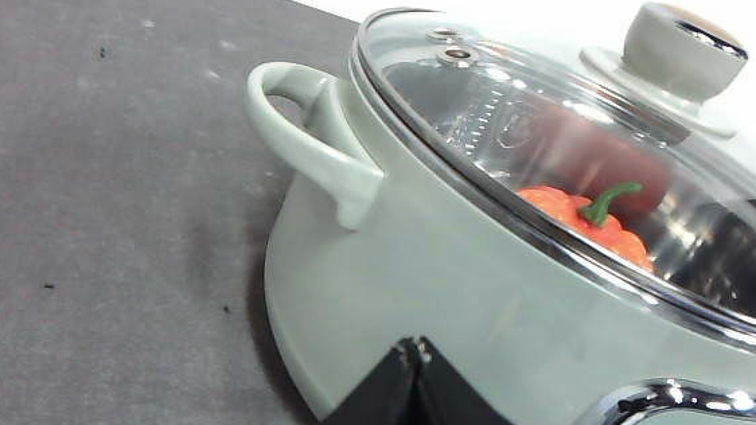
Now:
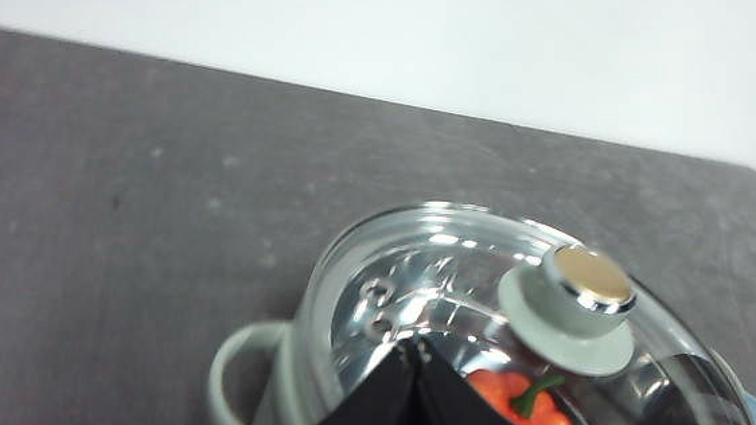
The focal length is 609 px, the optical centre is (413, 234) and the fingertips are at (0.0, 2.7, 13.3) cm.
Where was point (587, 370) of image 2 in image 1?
[694, 119]
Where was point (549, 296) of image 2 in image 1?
[662, 35]
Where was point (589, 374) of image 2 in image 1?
[697, 123]
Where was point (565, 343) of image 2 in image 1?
[668, 100]
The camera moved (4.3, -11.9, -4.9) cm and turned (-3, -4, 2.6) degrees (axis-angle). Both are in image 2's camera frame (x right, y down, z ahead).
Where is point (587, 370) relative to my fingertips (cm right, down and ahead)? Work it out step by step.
Same point in image 1: (694, 119)
Lens distortion: small
Without the rotation = (694, 119) rotated by (3, 4, -2.6) degrees = (745, 67)
Disparity in y = 67 − 370 = -303 px
Pixels from centre = 67 − 234 = -167 px
Depth = (focal length × move down − pixels from centre × move ahead) / disparity = (609 × (-11.9) − (-167) × (-4.9)) / (-303) = (-7247.1 − 818.3) / (-303) = -8065.4 / (-303) = 26.6 cm
Right of the camera = (x − centre x) × depth / focal length = (587 − 413) × 26.6 / 609 = 7.6 cm
Down from the camera = (y − centre y) × depth / focal length = (370 − 234) × 26.6 / 609 = 5.9 cm
Offset = (right, down, depth) − fingertips = (7.6, 5.9, 26.6) − (0.0, 2.7, 13.3) = (7.6, 3.2, 13.3) cm
Is that point where the fingertips would close? no
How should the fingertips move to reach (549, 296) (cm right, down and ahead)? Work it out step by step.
Same point in image 1: (662, 35)
Lens distortion: small
Without the rotation = (662, 35) rotated by (3, 4, -2.6) degrees = (708, -21)
Disparity in y = -21 − 296 = -317 px
Pixels from centre = -21 − 234 = -255 px
Depth = (focal length × move down − pixels from centre × move ahead) / disparity = (609 × (-11.9) − (-255) × (-4.9)) / (-317) = (-7247.1 − 1249.5) / (-317) = -8496.6 / (-317) = 26.8 cm
Right of the camera = (x − centre x) × depth / focal length = (549 − 413) × 26.8 / 609 = 6.0 cm
Down from the camera = (y − centre y) × depth / focal length = (296 − 234) × 26.8 / 609 = 2.7 cm
Offset = (right, down, depth) − fingertips = (6.0, 2.7, 26.8) − (0.0, 2.7, 13.3) = (6.0, 0.0, 13.5) cm
Is that point where the fingertips would close? no
